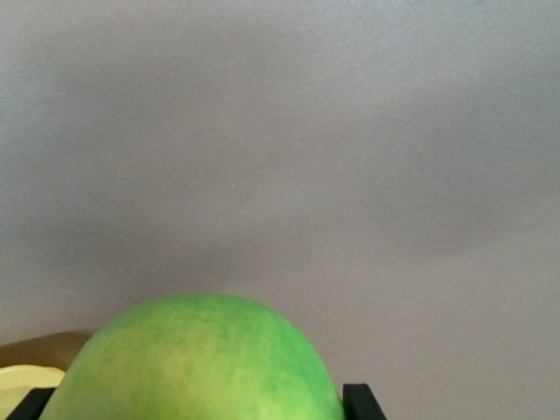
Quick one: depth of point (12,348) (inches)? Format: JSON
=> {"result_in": 12.1}
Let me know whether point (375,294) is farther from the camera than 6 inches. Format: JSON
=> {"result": true}
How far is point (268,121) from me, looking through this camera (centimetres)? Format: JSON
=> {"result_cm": 26.7}
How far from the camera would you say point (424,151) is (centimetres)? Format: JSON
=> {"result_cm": 27.7}
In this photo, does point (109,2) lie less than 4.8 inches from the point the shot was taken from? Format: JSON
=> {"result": false}
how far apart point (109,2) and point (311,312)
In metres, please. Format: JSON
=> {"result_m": 0.201}
